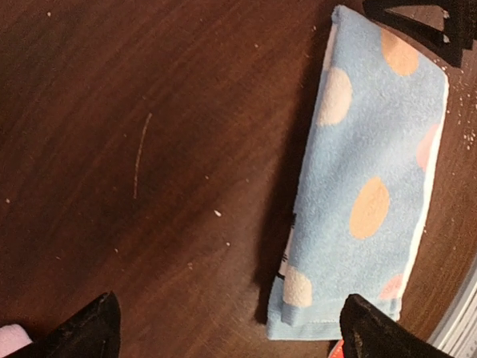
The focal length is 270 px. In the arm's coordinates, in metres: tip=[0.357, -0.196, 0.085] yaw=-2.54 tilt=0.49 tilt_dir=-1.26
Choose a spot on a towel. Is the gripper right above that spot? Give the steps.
Towel: at (367, 177)
Going straight down, the gripper lands at: (212, 259)
Gap right in the picture: about 0.108 m
Gap up in the picture: about 0.055 m
Picture right, in the arm's axes = (cos(yaw), sin(yaw)) = (cos(-2.54), sin(-2.54)) = (-0.824, -0.566)
Picture up, in the arm's axes = (-sin(yaw), cos(yaw)) = (0.566, -0.824)
Move = gap right * picture right + gap up * picture up = 0.108 * (-0.824, -0.566) + 0.055 * (0.566, -0.824) = (-0.058, -0.106) m
New position = tip + move = (0.357, -0.196) + (-0.058, -0.106) = (0.299, -0.302) m
Distance to move = sqrt((-0.058)^2 + (-0.106)^2) = 0.121 m
Lined up (within 0.02 m)? 0.121 >= 0.02, so no
